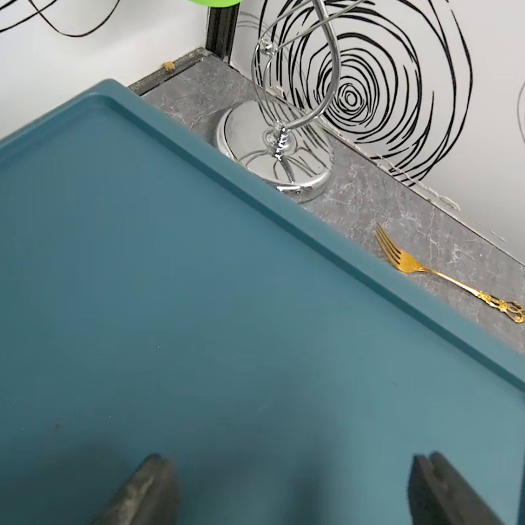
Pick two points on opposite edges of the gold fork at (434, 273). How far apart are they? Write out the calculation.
Real span ≈ 18.2 cm
Opposite edges: (378, 241), (522, 323)
Apparent span = sqrt((522 - 378)^2 + (323 - 241)^2) = 166 px
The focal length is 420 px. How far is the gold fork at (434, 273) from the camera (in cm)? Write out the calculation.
Distance = focal length * real span / apparent span = 420 * 18.2 / 166 = 46.0 cm
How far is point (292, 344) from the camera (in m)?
0.132
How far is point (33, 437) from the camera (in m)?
0.102
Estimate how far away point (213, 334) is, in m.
0.127
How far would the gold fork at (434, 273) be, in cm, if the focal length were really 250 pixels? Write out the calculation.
Distance = focal length * real span / apparent span = 250 * 18.2 / 166 = 27.4 cm
